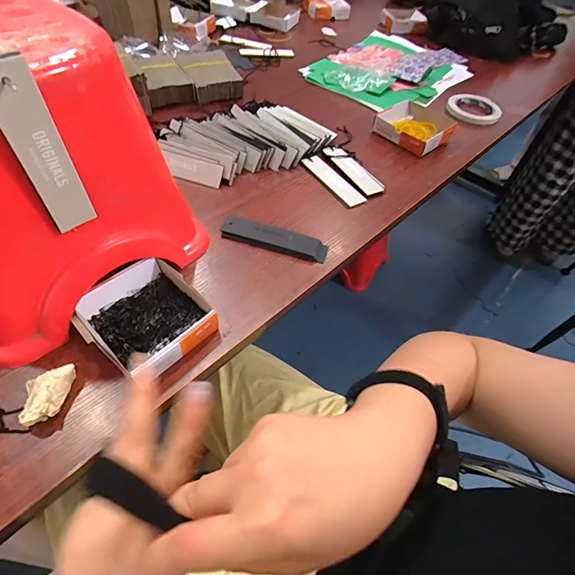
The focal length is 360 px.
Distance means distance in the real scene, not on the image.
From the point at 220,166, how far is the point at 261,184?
66 millimetres

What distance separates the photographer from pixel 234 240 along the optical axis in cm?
46.2

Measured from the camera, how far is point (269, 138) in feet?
1.887

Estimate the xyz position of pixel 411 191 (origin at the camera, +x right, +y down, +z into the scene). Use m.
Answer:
(0.190, -0.147, 0.560)

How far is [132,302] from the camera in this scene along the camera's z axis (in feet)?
1.259

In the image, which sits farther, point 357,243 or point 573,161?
point 573,161

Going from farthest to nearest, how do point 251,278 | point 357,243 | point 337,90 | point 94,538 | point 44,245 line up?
point 337,90 → point 357,243 → point 251,278 → point 44,245 → point 94,538

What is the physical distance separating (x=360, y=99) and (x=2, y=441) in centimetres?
78.6

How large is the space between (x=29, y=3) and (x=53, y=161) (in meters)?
0.175

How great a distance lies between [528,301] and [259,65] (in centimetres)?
140.1

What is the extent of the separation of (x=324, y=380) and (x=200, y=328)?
1211 millimetres

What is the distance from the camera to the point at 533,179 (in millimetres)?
1332

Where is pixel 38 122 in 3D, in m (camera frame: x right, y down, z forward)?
(-0.170, -0.113, 0.249)

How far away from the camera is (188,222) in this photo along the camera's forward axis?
0.439 meters

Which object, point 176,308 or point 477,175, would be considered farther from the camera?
point 477,175

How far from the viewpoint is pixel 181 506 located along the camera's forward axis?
0.178m

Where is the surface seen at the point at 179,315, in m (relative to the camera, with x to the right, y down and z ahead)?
(-0.113, 0.030, 0.381)

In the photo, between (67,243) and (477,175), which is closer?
(67,243)

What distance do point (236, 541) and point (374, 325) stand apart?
1.345m

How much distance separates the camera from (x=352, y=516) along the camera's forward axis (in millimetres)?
157

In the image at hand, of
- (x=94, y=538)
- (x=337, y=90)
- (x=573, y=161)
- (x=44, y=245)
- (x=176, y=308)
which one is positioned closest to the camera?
(x=94, y=538)

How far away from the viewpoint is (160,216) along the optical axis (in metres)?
0.392

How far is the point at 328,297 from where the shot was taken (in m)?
1.384
